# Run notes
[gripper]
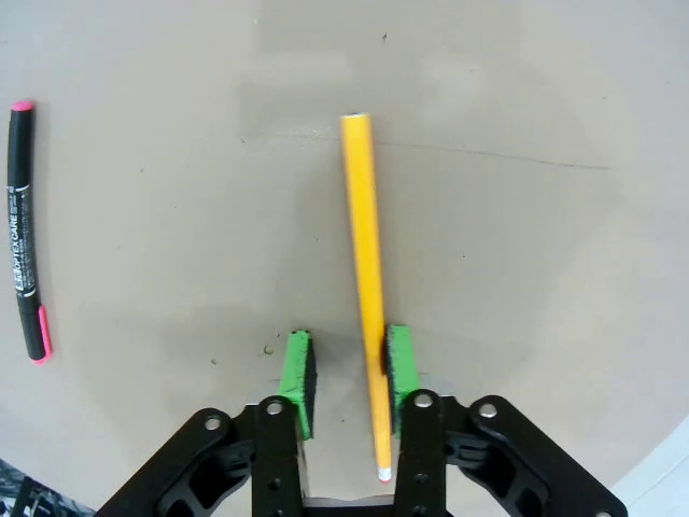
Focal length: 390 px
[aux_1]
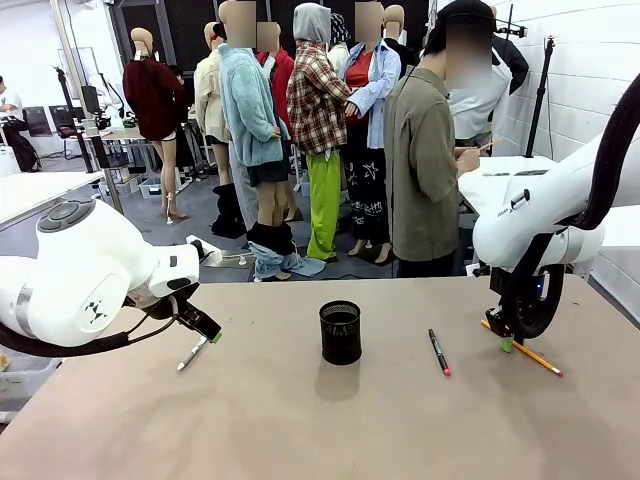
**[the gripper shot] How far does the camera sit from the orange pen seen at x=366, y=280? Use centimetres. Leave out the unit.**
13.2

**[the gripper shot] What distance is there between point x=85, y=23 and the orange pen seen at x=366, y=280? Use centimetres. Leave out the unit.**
13.3

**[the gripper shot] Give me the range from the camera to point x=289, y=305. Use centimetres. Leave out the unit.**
14.2

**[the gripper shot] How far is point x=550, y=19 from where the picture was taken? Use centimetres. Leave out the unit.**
9.1

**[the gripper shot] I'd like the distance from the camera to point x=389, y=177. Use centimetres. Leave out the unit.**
11.8

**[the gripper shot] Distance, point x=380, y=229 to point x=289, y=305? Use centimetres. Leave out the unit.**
4.4

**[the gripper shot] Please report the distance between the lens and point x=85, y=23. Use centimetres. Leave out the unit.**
9.0

